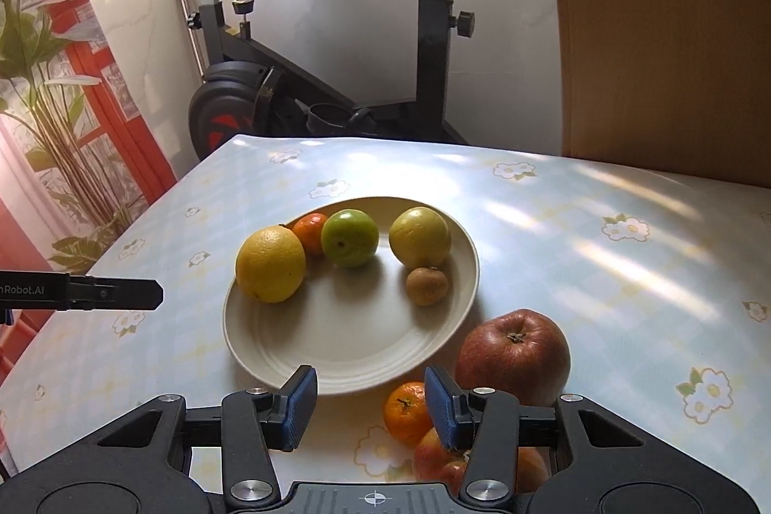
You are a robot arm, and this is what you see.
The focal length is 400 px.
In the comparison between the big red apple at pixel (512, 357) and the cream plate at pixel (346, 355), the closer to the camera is the big red apple.
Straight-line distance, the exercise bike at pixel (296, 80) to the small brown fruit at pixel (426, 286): 79.7 centimetres.
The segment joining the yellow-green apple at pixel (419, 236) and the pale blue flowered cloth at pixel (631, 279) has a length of 16.9 centimetres.
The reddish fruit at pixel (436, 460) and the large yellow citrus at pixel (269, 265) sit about 19.1 centimetres from each other.
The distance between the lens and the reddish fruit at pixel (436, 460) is 16.5 centimetres.
